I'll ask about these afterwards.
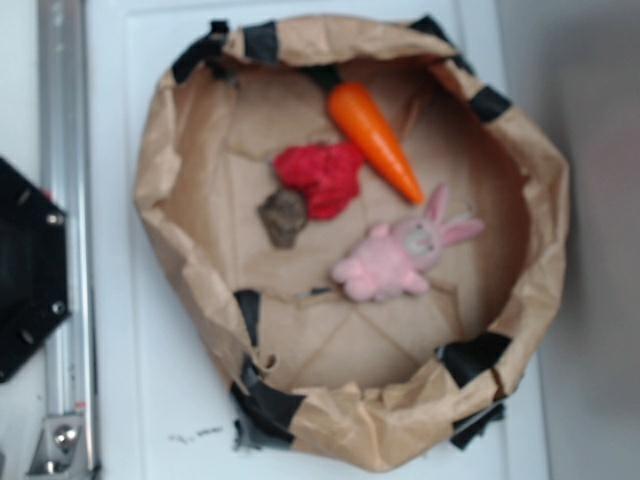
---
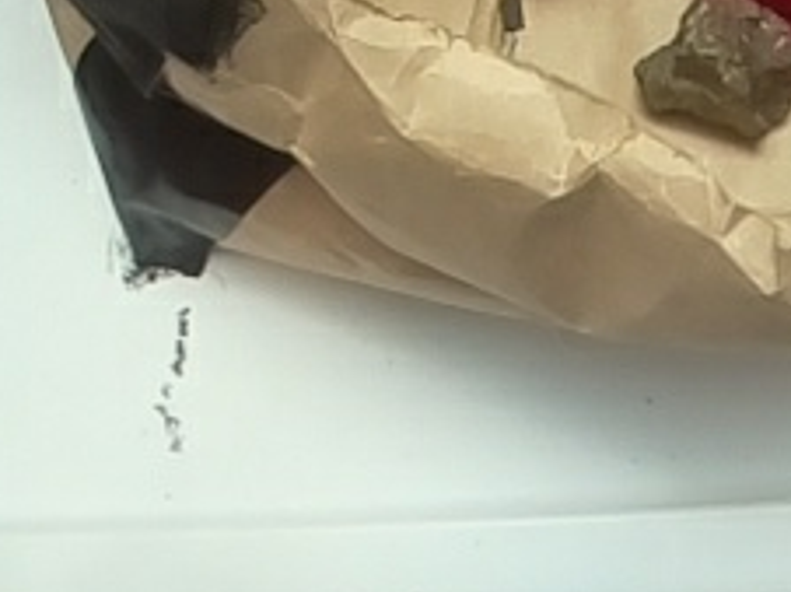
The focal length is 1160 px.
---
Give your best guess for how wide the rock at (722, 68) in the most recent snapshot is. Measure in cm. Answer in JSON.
{"estimate_cm": 3.4}

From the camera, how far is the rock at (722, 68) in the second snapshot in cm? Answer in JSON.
{"estimate_cm": 27.8}

